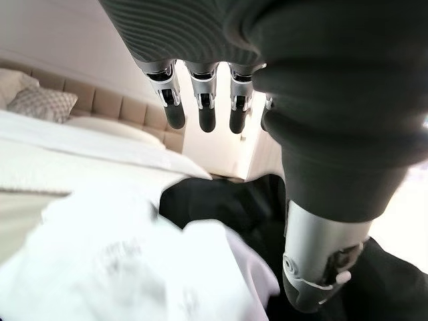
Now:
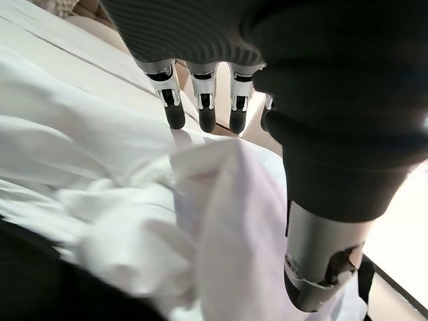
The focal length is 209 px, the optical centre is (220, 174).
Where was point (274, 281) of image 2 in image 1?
out of view
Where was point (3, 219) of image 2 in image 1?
out of view
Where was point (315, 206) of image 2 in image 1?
on the gripper
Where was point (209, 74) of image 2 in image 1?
on the gripper
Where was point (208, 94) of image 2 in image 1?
on the gripper
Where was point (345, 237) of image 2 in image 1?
on the gripper
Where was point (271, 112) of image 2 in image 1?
on the gripper
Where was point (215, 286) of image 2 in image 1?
out of view
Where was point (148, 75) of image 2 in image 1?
on the gripper
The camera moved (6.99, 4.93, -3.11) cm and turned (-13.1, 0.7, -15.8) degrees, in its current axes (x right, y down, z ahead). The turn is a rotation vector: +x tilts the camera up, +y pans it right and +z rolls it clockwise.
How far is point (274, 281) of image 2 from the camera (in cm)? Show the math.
Same point in image 1: out of view, so can't triangulate
Depth ≈ 11.8 cm
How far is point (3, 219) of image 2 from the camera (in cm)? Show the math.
Same point in image 1: out of view, so can't triangulate
Depth ≈ 13.4 cm
